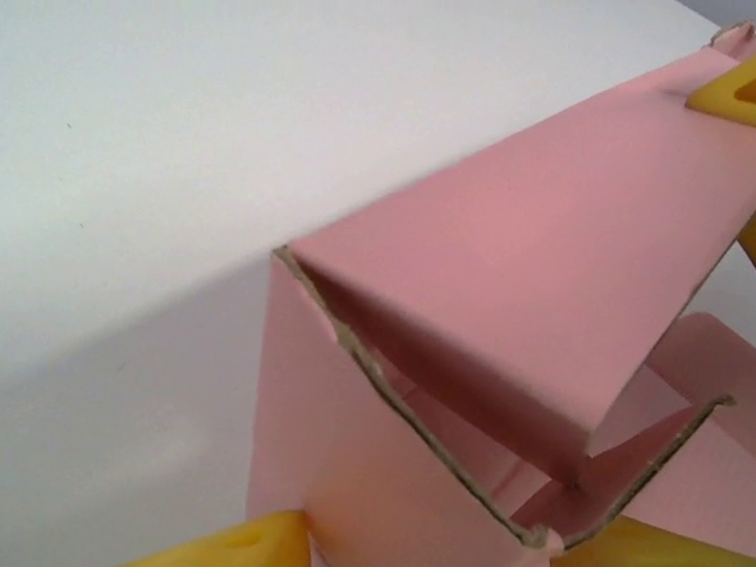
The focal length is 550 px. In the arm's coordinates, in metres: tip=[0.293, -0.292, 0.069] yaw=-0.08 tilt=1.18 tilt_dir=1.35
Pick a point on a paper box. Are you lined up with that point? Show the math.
Paper box: at (462, 330)
Where the gripper would land if it went straight down: (422, 536)
Gap right in the picture ≈ -0.011 m (measured in the arm's xy plane; from this camera angle, the point appears right of the landing spot)
Gap up in the picture ≈ 0.007 m
Picture right, in the arm's axes = (cos(yaw), sin(yaw)) = (cos(-0.08), sin(-0.08)) = (0.997, -0.080)
Picture up, in the arm's axes = (-sin(yaw), cos(yaw)) = (0.080, 0.997)
Move = gap right × picture right + gap up × picture up = -0.011 × (0.997, -0.080) + 0.007 × (0.080, 0.997) = (-0.010, 0.008) m
Target = tip + move = (0.293, -0.292) + (-0.010, 0.008) = (0.283, -0.284) m
Length of the move = √((-0.010)² + 0.008²) = 0.013 m
Lined up (within 0.02 m)? 0.013 < 0.02, so yes
